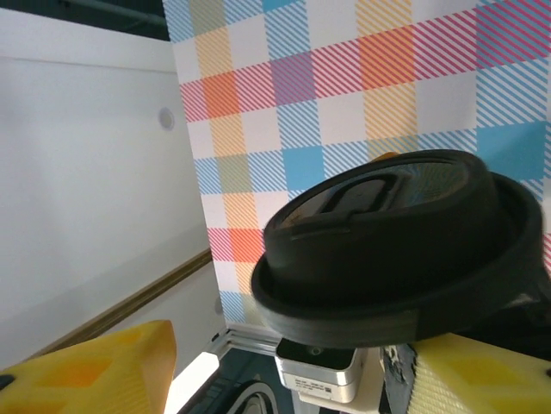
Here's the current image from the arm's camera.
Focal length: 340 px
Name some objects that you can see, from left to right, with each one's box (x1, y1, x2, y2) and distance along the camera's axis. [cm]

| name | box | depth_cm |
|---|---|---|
| black plastic cup lid | [251, 150, 548, 348] | 7.4 |
| silver camera | [276, 339, 365, 404] | 16.4 |

